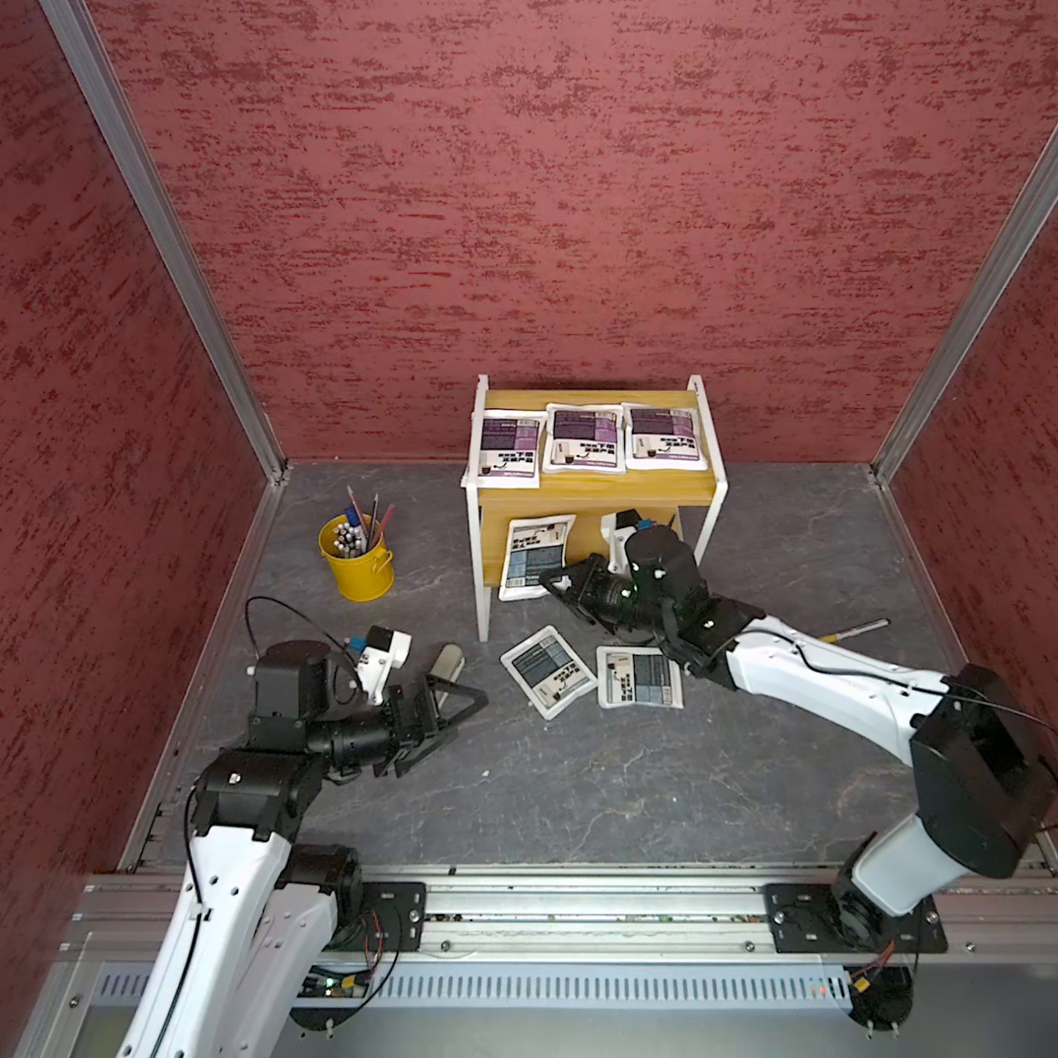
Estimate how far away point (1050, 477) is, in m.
0.86
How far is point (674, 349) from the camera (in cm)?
106.9
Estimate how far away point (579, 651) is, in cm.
97.7
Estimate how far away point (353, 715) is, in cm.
63.0
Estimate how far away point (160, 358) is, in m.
0.91
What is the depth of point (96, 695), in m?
0.79
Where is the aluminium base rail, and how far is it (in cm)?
(472, 920), 76.6 cm
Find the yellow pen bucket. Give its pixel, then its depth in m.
(369, 576), 0.997 m
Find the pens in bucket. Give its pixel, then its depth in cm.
(350, 537), 90.3 cm
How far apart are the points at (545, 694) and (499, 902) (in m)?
0.27
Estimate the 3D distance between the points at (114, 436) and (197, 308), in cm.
27.6
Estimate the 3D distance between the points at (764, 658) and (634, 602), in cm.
17.4
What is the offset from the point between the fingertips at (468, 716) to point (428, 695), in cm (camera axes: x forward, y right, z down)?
-7.7, -3.0, -4.4
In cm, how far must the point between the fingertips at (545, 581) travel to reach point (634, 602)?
14.9
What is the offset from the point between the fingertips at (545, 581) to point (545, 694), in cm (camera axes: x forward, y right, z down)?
10.5, -0.1, 17.4
